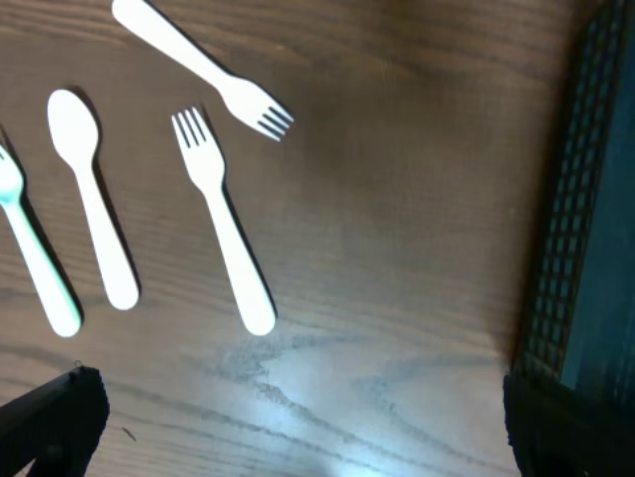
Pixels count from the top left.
**Question:** How far is the black basket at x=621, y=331 laterally from where the fingertips are? Answer in mm.
**Answer:** From here, 210 mm right.

**Question:** How far do I shift left or right to line up with the white spoon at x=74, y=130? Answer in mm.
**Answer:** Probably 163 mm left.

**Question:** How far must the jaws travel forward to reach the level of the white spoon? Answer in mm.
**Answer:** Roughly 241 mm ahead of the tips.

**Question:** Vertical offset of the white spoon w.r.t. gripper axis, gripper frame. Answer in mm.
**Answer:** Offset is 7 mm up.

